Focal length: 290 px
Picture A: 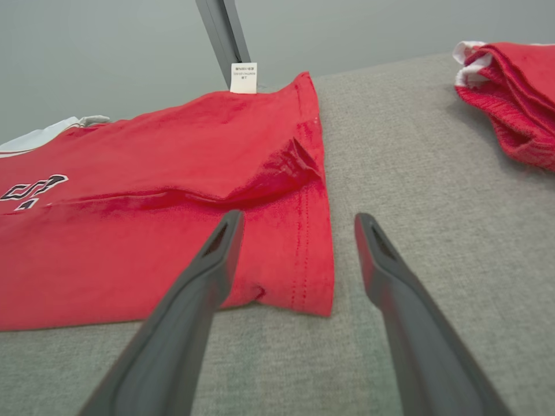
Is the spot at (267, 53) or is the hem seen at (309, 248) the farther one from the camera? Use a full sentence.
Between the spot at (267, 53) and the hem seen at (309, 248), the one lying at greater depth is the spot at (267, 53).
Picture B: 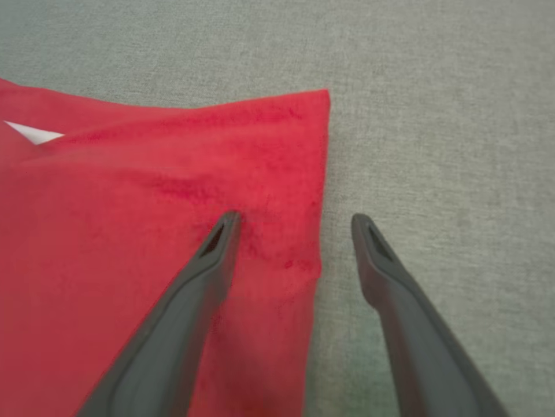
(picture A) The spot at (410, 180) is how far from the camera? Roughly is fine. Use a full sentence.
The scene depth at the spot at (410, 180) is 17 cm.
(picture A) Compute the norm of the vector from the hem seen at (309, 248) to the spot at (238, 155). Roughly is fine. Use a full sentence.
The segment joining the hem seen at (309, 248) and the spot at (238, 155) has a length of 11 cm.
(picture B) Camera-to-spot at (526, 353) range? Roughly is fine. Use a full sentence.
The range from the camera to the spot at (526, 353) is 10 cm.
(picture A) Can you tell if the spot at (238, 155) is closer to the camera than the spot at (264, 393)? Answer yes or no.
no
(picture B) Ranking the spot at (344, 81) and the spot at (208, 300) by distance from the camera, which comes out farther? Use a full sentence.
Measured from the camera, the farther of the spot at (344, 81) and the spot at (208, 300) is the spot at (344, 81).
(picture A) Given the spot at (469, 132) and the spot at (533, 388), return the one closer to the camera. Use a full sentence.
Comparing the spot at (469, 132) with the spot at (533, 388), the nearer to the camera is the spot at (533, 388).
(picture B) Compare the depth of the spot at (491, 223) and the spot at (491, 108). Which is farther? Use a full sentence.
For the spot at (491, 223) versus the spot at (491, 108), the deeper object is the spot at (491, 108).
